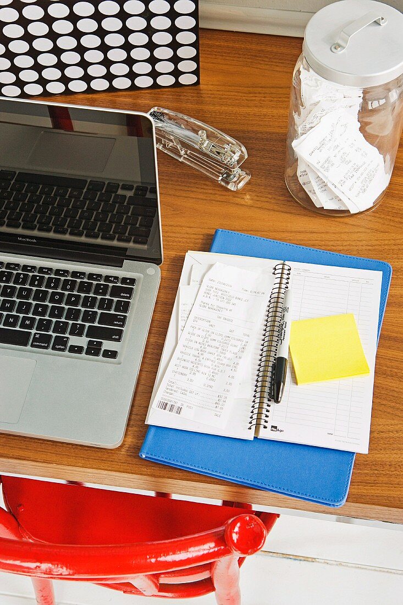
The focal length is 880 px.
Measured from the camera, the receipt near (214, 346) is one hundred one centimetres away.
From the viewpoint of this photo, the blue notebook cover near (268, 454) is ninety-five centimetres away.
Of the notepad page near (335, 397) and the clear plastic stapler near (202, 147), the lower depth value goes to the notepad page.
